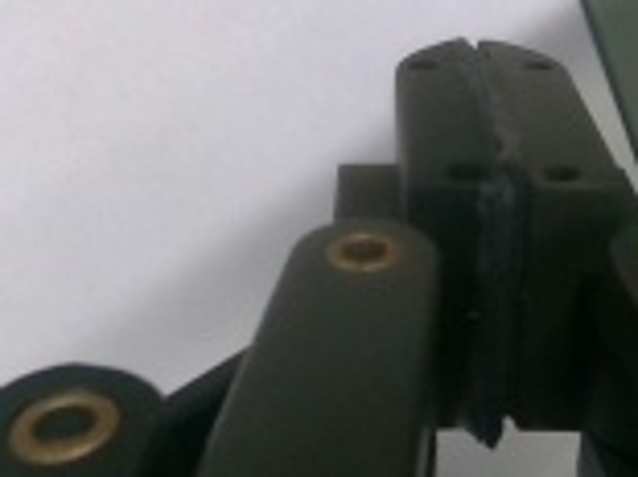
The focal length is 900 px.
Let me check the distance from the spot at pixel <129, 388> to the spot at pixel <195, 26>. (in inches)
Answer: 3.7 inches.
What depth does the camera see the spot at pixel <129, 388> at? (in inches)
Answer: 2.8 inches.
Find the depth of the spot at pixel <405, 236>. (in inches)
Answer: 3.3 inches.
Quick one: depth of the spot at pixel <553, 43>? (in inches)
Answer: 6.0 inches.
